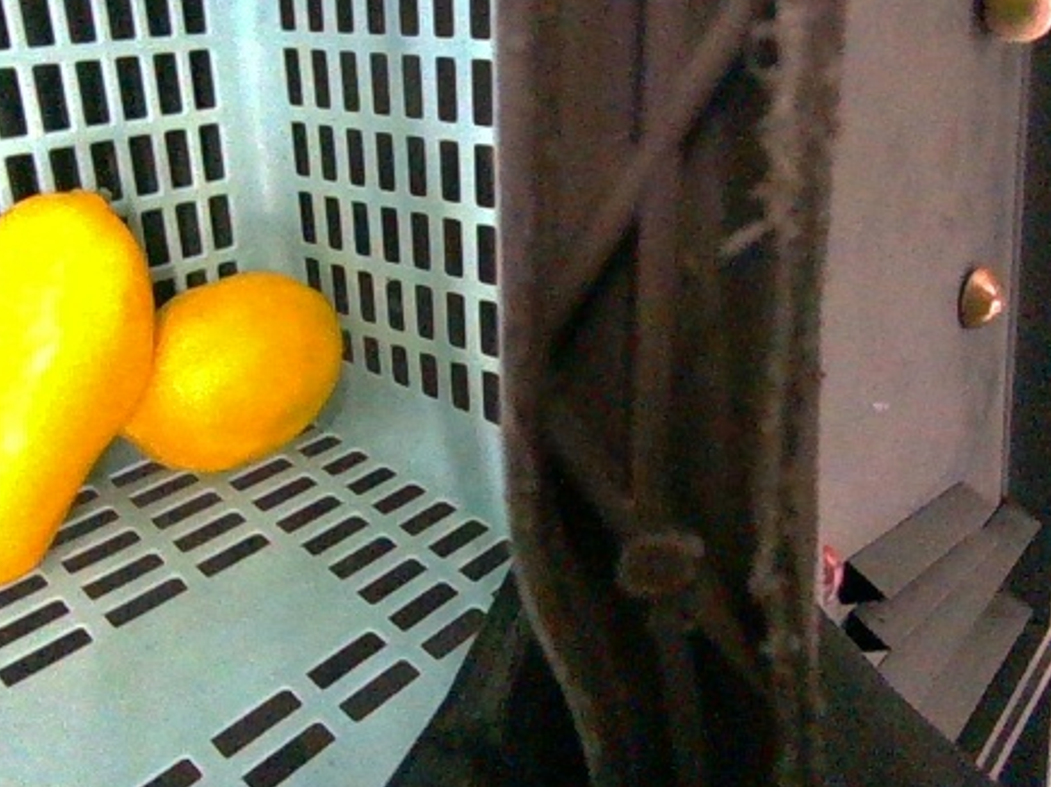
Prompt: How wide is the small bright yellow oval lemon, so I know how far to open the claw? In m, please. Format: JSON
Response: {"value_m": 0.067}

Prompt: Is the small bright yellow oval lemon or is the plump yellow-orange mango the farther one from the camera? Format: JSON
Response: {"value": "small bright yellow oval lemon"}

